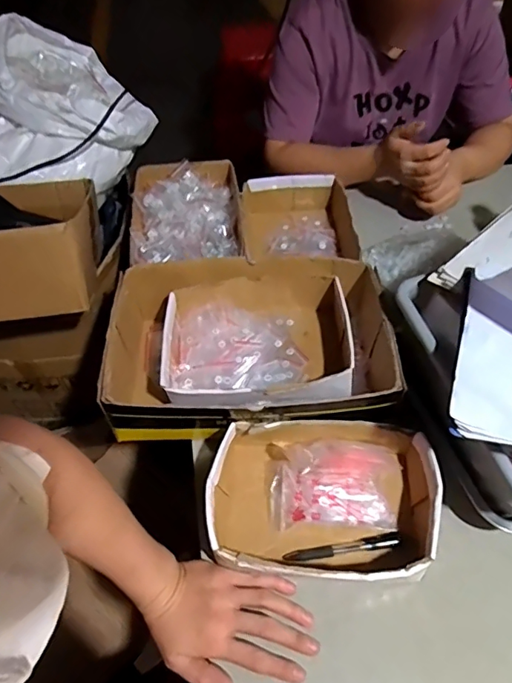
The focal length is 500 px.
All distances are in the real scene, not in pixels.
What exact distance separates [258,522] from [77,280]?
383mm

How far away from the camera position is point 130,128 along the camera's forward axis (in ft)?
2.771

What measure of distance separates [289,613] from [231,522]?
0.118 m

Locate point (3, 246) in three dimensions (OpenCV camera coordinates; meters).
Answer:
(-0.306, -0.116, 0.609)

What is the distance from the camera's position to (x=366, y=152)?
2.852ft

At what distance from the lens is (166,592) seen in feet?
1.683

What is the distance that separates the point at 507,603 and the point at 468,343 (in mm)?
278

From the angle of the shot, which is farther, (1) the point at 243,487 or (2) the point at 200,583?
(1) the point at 243,487

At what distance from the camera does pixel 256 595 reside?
1.675ft

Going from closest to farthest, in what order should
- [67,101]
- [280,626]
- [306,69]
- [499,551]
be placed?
[280,626] < [499,551] < [67,101] < [306,69]

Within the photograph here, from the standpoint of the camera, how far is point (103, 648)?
36.34 inches

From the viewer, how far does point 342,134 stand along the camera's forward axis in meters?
1.027

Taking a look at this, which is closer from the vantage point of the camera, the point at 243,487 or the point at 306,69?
the point at 243,487

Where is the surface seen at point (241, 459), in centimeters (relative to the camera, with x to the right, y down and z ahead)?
(-1.8, 14.3, 61.2)

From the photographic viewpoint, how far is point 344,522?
562mm

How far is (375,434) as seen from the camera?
59.3 cm

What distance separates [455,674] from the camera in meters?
0.494

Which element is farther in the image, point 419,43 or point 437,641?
point 419,43

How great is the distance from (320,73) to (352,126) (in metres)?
0.128

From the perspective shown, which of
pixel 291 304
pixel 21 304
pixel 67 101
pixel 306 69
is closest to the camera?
pixel 21 304

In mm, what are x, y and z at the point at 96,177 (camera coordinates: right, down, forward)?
(-274, -282, 865)

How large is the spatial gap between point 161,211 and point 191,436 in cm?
38.3

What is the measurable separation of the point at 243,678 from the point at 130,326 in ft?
1.398
